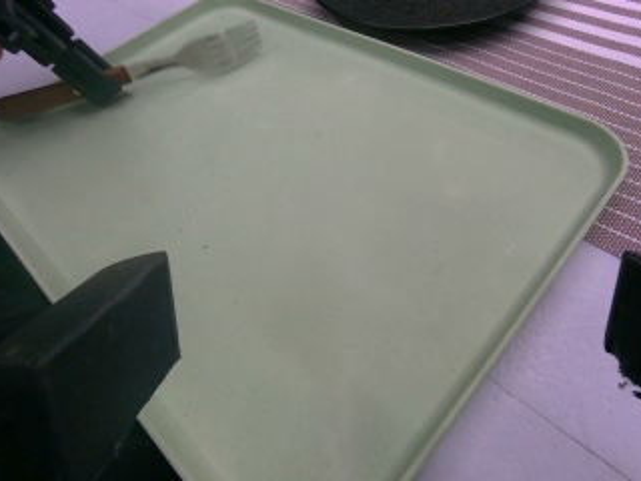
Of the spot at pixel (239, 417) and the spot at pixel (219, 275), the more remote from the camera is the spot at pixel (219, 275).
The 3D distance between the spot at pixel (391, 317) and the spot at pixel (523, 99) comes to 16.2 centimeters.
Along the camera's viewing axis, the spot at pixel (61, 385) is 5.8 centimeters out.
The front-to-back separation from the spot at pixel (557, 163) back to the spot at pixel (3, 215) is 4.9 centimeters.
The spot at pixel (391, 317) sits 20.3 centimeters from the camera.
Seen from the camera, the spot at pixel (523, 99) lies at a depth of 25.7 centimeters.
